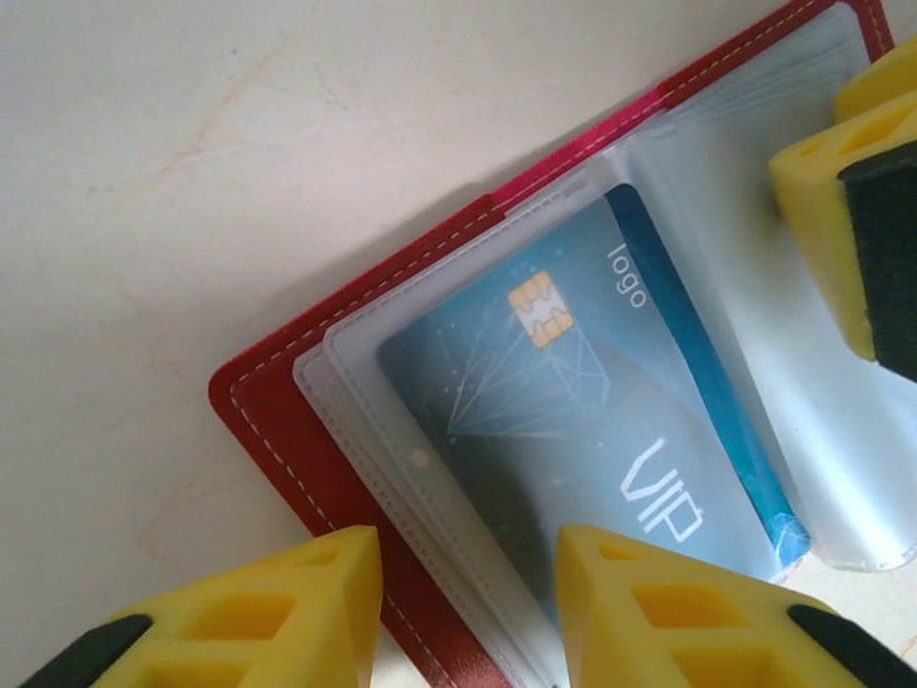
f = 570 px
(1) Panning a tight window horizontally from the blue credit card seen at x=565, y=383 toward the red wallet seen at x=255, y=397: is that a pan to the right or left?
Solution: Left.
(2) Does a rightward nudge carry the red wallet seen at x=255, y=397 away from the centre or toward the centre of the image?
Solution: Toward the centre.
